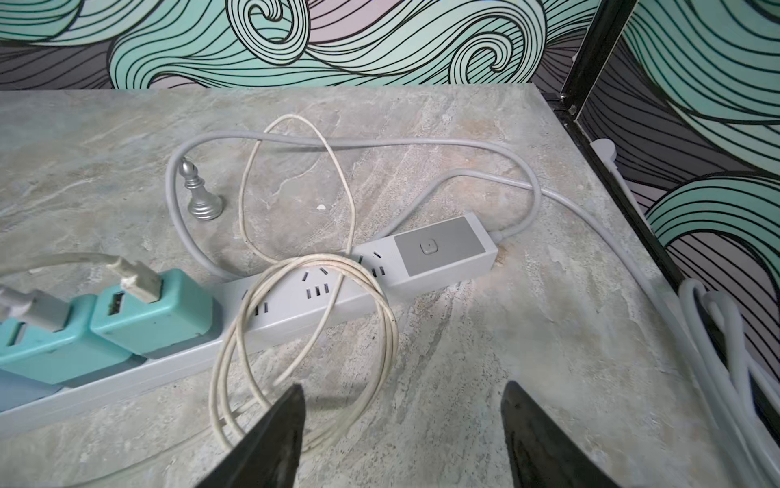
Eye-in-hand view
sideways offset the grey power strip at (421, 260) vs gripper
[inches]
Right 0.7 inches.
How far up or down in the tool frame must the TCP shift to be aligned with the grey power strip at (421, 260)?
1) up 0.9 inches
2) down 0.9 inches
2) down 0.9 inches
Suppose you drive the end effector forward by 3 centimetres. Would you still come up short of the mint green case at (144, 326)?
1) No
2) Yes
2) Yes
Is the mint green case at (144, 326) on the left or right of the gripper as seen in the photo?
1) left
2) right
1) left
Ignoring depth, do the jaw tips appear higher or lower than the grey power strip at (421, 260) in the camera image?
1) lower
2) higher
1) lower
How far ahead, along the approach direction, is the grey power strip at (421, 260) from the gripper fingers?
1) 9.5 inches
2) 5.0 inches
2) 5.0 inches
